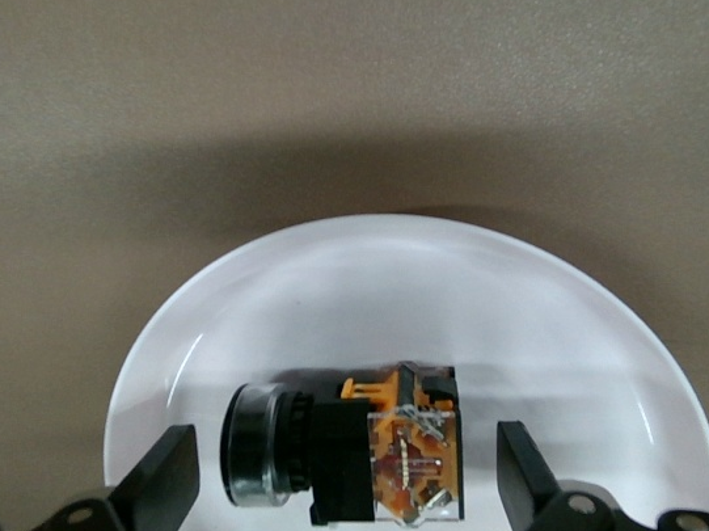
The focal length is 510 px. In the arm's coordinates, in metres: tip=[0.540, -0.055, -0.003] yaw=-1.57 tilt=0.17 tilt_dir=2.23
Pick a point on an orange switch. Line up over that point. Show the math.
Orange switch: pixel (346, 455)
Spot straight below the gripper: (346, 431)
Error right in the picture ≈ 0.005 m
Error up in the picture ≈ 0.009 m (measured parallel to the ground, though from here the point appears below the landing spot)
Picture right, in the arm's axes = (cos(yaw), sin(yaw)) = (cos(-1.57), sin(-1.57)) = (0.001, -1.000)
Picture up, in the arm's axes = (-sin(yaw), cos(yaw)) = (1.000, 0.001)
Move = error right × picture right + error up × picture up = 0.005 × (0.001, -1.000) + 0.009 × (1.000, 0.001) = (0.009, -0.005) m
Goal = tip + move = (0.540, -0.055) + (0.009, -0.005) = (0.549, -0.060) m
Distance to move = √(0.009² + (-0.005)²) = 0.010 m
Already lined up (within 0.02 m)? 0.010 < 0.02, so yes
